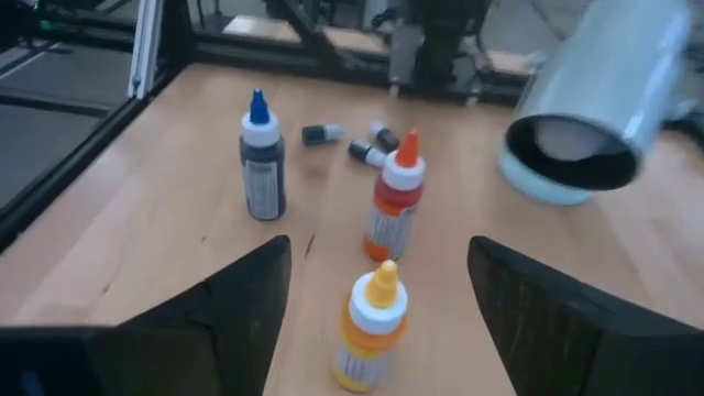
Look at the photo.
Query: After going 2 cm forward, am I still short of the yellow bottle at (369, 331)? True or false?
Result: True.
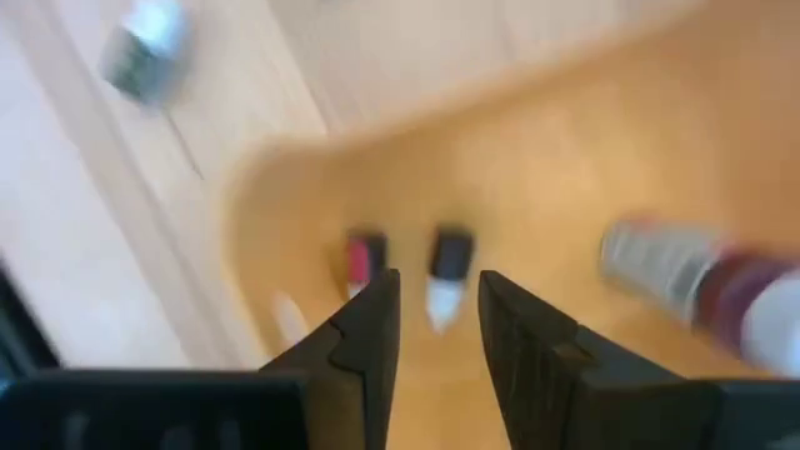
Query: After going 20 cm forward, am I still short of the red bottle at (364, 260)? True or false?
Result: False.
